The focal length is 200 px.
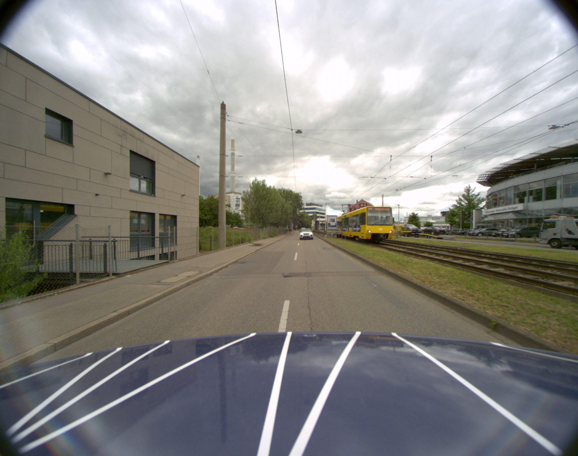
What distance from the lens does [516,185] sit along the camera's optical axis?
34.0 m

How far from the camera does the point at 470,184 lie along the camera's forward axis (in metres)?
57.8

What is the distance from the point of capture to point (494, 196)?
139 feet

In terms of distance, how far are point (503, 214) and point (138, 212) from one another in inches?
2142

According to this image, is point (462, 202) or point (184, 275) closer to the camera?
point (184, 275)

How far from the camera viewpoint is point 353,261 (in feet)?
33.8

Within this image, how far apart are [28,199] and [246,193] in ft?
91.3

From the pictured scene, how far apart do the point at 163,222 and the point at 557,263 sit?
2213 cm

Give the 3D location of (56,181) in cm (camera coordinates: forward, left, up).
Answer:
(805, 911, 181)

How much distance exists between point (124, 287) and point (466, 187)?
7756 cm

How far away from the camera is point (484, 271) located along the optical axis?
8153mm

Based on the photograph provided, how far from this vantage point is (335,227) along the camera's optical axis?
29290 mm

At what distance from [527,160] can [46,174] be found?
53667mm

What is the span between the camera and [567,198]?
28005mm

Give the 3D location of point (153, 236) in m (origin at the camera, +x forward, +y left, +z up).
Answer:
(13.40, 8.88, -0.56)

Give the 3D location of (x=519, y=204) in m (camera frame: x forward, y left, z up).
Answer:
(34.65, -39.30, 4.01)

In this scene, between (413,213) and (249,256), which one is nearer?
(249,256)

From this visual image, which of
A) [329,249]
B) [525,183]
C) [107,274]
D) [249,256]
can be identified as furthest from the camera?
[525,183]

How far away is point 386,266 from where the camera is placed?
320 inches

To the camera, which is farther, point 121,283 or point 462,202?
point 462,202

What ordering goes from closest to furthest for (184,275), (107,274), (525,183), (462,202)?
(107,274)
(184,275)
(525,183)
(462,202)

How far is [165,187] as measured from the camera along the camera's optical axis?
14494 mm

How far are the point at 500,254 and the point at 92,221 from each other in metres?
22.4
